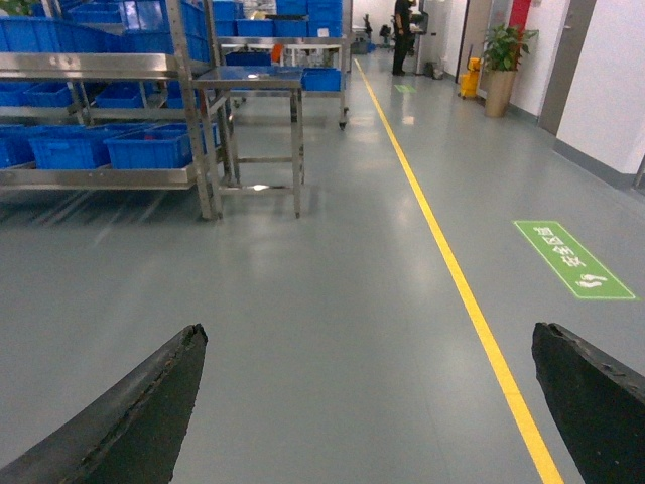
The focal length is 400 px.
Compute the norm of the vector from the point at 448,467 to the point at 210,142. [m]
The 3D distance between the point at 448,467 and the point at 210,142 comes to 1.87 meters.

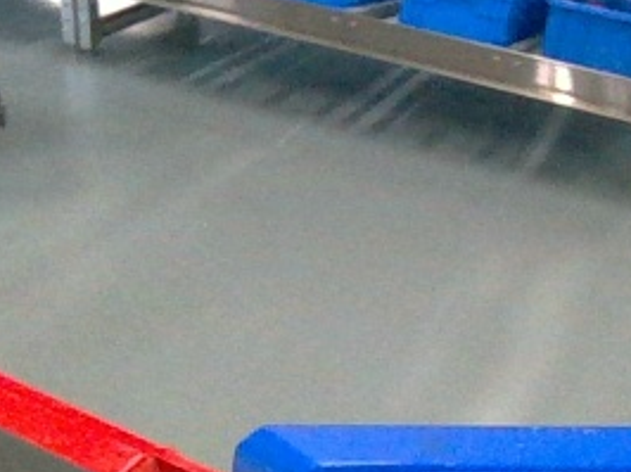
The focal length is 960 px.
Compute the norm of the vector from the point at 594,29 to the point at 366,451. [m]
The 3D distance between the point at 594,29 and the point at 366,451 comes to 2.54 meters.

